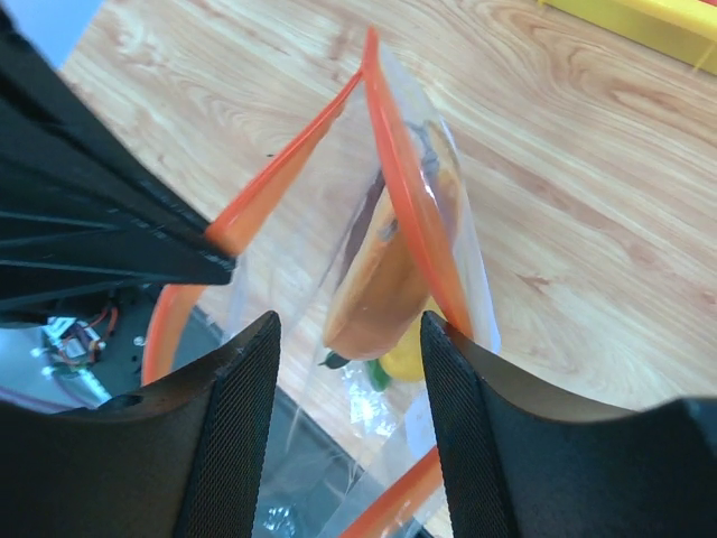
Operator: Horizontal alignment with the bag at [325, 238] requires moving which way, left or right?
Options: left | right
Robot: left
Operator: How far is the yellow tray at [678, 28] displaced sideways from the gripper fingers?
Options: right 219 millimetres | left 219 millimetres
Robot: right 219 millimetres
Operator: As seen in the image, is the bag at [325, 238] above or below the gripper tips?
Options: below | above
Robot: above
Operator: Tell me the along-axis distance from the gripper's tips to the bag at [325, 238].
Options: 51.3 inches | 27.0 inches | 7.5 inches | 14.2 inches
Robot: 7.5 inches
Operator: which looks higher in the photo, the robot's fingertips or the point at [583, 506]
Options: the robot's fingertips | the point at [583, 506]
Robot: the robot's fingertips
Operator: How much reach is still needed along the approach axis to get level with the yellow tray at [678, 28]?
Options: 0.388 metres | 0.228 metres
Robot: 0.228 metres
